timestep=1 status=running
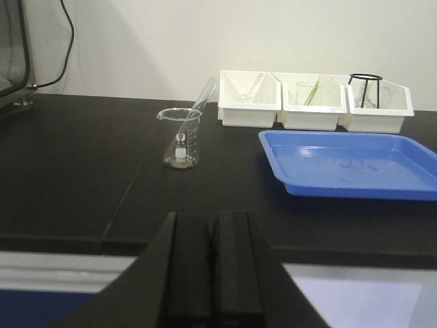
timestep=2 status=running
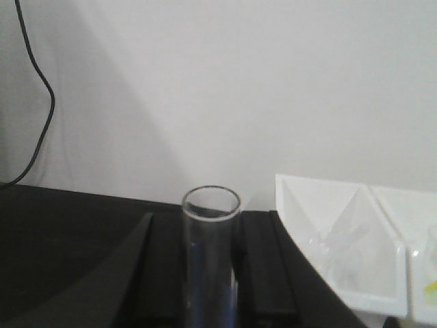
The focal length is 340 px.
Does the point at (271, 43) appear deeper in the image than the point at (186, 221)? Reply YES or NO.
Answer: YES.
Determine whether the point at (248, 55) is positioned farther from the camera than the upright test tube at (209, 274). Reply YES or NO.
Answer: YES.
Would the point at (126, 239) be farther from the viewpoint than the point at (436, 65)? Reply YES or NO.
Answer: NO.
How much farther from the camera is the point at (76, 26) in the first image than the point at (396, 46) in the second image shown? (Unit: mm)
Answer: 474 mm.
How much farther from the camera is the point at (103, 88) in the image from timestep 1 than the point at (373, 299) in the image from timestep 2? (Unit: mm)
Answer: 713 mm.
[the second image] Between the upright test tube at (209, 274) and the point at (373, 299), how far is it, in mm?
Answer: 382 mm.
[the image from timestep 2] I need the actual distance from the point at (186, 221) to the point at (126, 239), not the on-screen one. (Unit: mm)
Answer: 18 mm.
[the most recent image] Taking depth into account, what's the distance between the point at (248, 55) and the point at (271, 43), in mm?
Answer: 45 mm.
